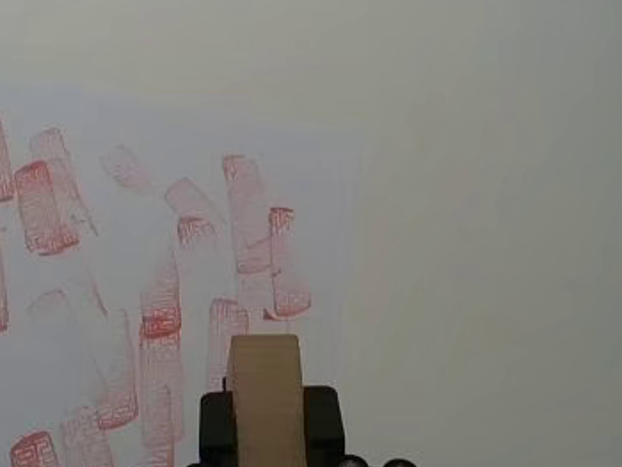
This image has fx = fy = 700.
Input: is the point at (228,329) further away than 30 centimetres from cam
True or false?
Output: False
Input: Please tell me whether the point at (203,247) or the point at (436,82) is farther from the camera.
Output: The point at (436,82)
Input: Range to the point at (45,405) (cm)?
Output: 18.5 centimetres
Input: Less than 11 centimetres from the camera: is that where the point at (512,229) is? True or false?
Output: False
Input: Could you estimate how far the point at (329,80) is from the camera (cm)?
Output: 25.5 centimetres
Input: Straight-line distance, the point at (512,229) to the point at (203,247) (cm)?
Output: 9.9 centimetres
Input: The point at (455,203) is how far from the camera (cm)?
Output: 23.4 centimetres
